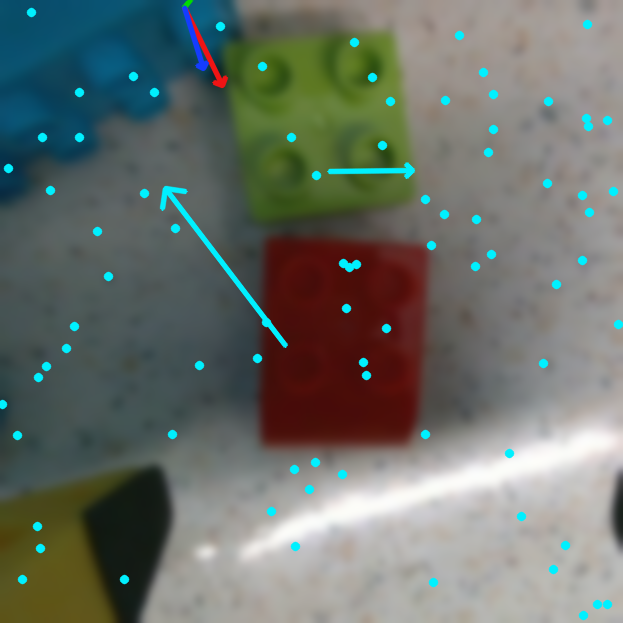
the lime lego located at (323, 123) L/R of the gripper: left
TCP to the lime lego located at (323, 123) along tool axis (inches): 1.2
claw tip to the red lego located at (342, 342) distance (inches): 1.2
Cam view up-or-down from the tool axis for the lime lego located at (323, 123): up
